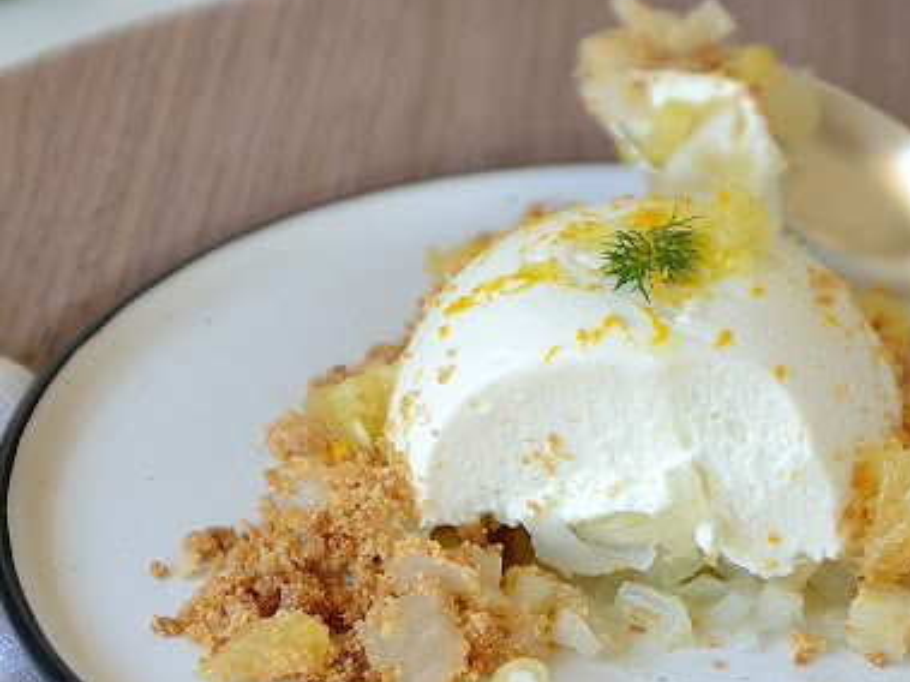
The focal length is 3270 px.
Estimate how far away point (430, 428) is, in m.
0.44
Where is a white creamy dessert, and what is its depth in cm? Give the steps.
Position in the image: (647, 392)
Endpoints: (397, 383), (896, 402)
Span in the image = √((896 - 397)² + (402 - 383)²) = 499 px
Physical span ≈ 6.7 cm
Distance = focal length × physical span / span in the image = 3270 × 6.7 / 499 = 43.9 cm
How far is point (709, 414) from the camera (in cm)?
43.5
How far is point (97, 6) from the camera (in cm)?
62.8
